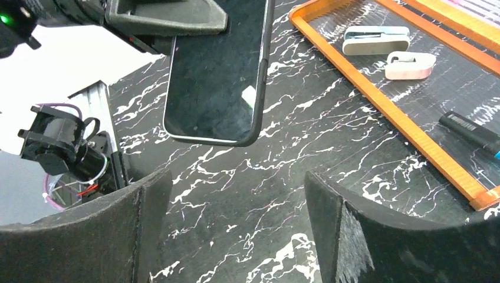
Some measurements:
teleop check: sideways distance from claw to the phone at pixel (219, 62)?
Answer: 0.013m left
Along the tool's pointing axis, how far past the tip is the phone at pixel (219, 62)?
1. 0.048m
2. 0.030m
3. 0.076m
Answer: 3
